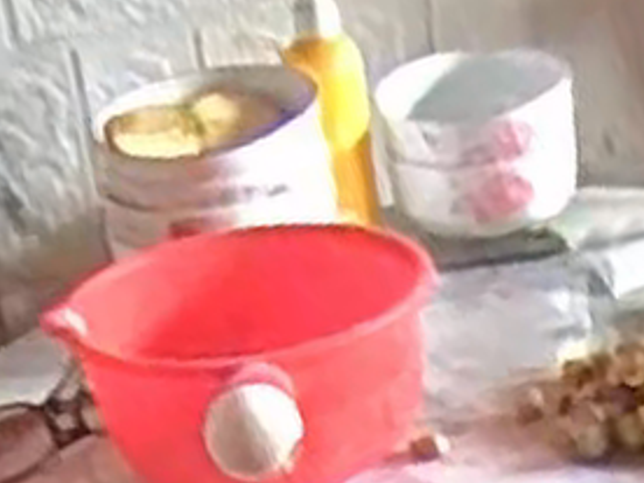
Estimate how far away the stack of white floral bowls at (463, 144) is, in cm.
117.5
